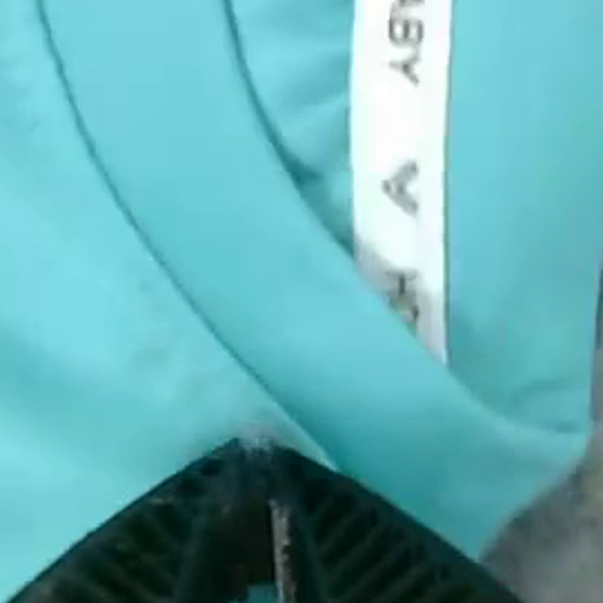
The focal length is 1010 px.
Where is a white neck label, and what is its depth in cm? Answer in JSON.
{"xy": [403, 127], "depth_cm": 13.7}
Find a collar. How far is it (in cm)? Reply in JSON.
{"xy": [156, 194], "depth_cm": 13.5}
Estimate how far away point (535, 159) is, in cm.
13.9
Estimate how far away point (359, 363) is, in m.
0.135
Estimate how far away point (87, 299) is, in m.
0.135
